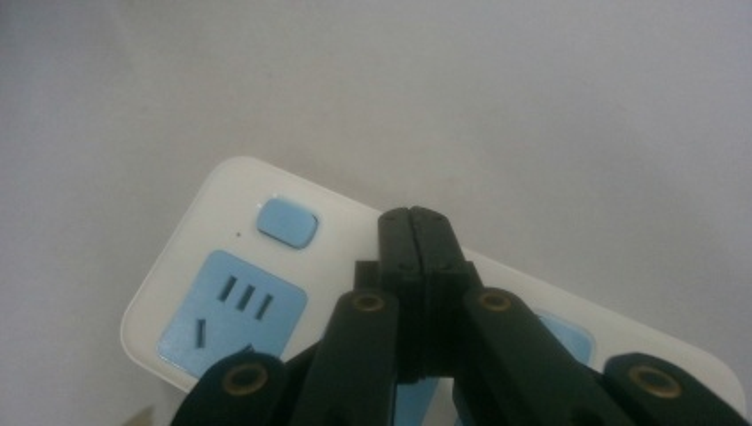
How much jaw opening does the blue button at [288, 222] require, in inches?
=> about 0.5in
